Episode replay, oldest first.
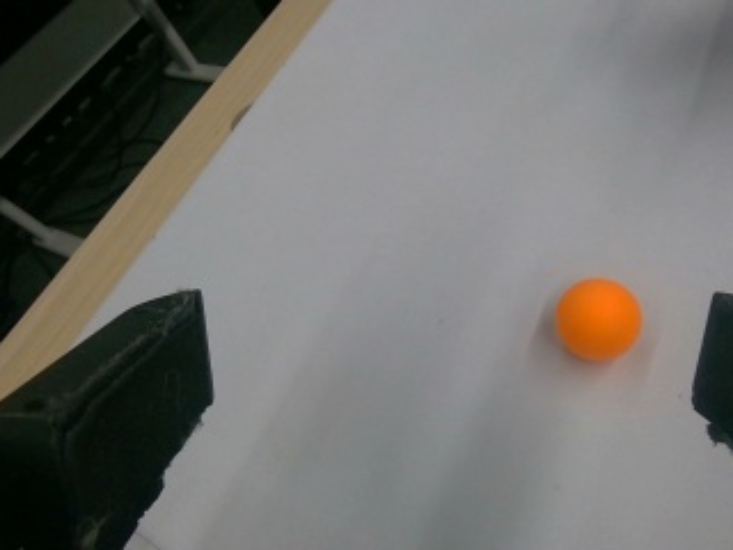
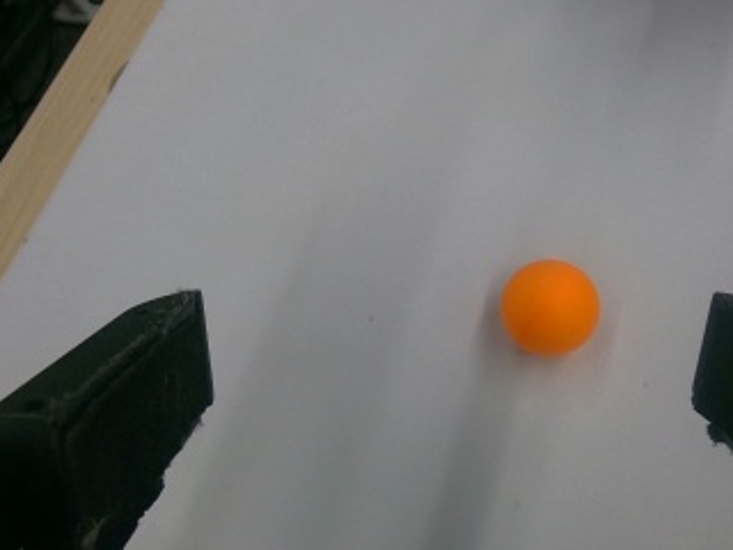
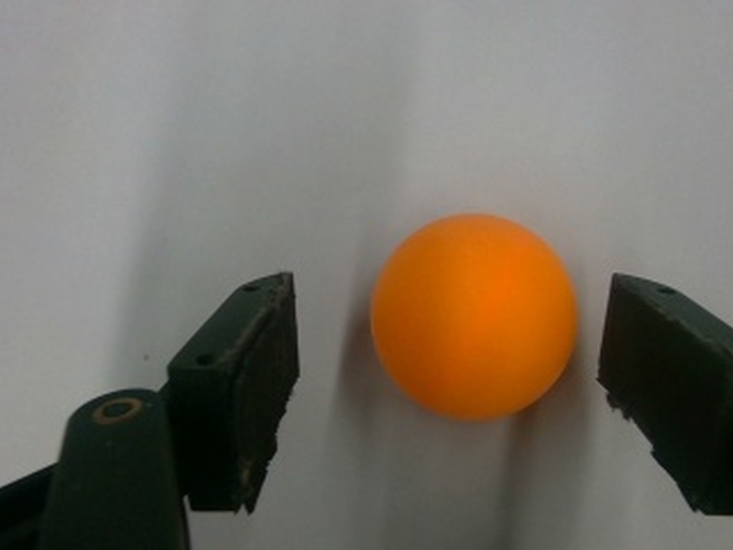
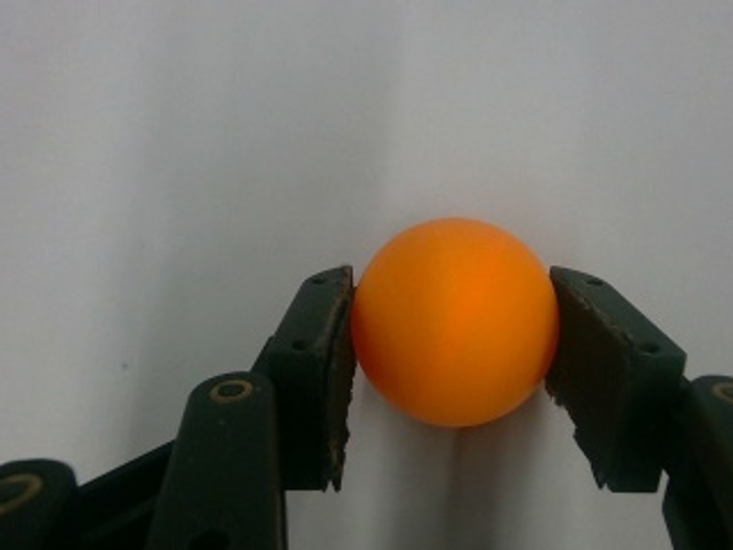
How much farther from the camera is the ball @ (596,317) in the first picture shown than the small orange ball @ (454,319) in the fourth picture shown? 15.8 centimeters.
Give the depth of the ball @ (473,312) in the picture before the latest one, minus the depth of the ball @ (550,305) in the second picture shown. -10.9 centimeters.
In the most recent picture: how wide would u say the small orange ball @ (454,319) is Roughly 3.3 centimeters.
